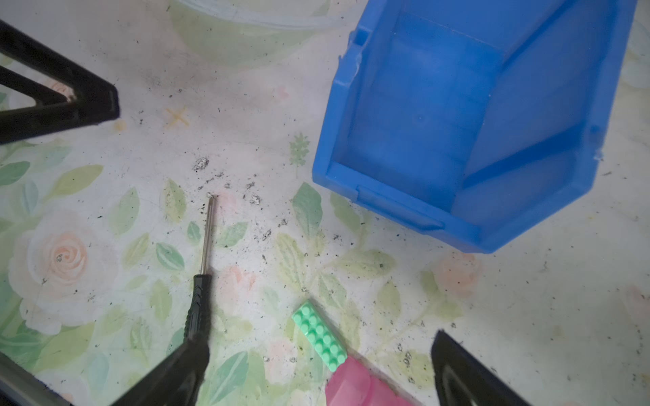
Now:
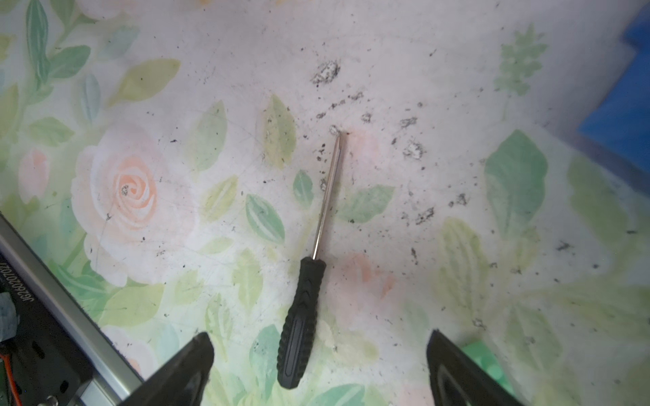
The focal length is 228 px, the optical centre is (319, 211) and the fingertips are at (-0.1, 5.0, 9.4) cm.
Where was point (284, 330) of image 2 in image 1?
[186, 325]
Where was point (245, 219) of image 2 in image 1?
[156, 260]
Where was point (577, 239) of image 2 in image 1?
[341, 232]
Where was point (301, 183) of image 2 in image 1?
[192, 229]
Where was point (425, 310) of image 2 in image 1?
[275, 290]
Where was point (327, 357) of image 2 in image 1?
[220, 339]
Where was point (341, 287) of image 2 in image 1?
[224, 289]
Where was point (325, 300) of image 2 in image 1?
[215, 300]
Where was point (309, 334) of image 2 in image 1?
[202, 322]
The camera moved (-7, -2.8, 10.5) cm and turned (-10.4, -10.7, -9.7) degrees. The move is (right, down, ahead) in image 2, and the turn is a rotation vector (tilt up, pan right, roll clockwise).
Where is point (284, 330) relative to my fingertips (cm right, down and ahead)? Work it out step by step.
Match in image 1: (186, 325)
Lens distortion: small
Corrected for the turn = (186, 325) rotated by (10.4, 10.7, 9.7) degrees = (232, 253)
Shift in y = 253 - 330 = -77 px
Pixels from centre = 253 - 211 = 42 px
Depth = (focal length * move down - pixels from centre * move ahead) / shift = (228 * (-2.8) - 42 * 10.5) / (-77) = (-638.4 - 441) / (-77) = -1079.4 / (-77) = 14.0 cm
Right of the camera ≈ -2.1 cm
Down from the camera ≈ 6.8 cm
Offset = (right, down, depth) - fingertips = (-2.1, 6.8, 14.0) - (-0.1, 5.0, 9.4) = (-2.0, 1.8, 4.6) cm
If I closed now, would that point be between the fingertips? no
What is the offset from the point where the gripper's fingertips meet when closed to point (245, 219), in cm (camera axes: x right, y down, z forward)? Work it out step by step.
Match in image 1: (156, 260)
Lens distortion: small
Corrected for the turn = (156, 260) rotated by (10.4, 10.7, 9.7) degrees = (213, 194)
Shift in x = 213 - 245 = -32 px
Pixels from centre = 213 - 319 = -106 px
Depth = (focal length * move right - pixels from centre * move ahead) / shift = (228 * (-7) - (-106) * 10.5) / (-32) = (-1596 - (-1113)) / (-32) = -483 / (-32) = 15.1 cm
Right of the camera = (x - centre x) * depth / focal length = (245 - 319) * 15.1 / 228 = -4.9 cm
Down from the camera = (y - centre y) * depth / focal length = (219 - 211) * 15.1 / 228 = 0.5 cm
Offset = (right, down, depth) - fingertips = (-4.9, 0.5, 15.1) - (-0.1, 5.0, 9.4) = (-4.8, -4.5, 5.7) cm
If I closed now, would that point be between the fingertips? no
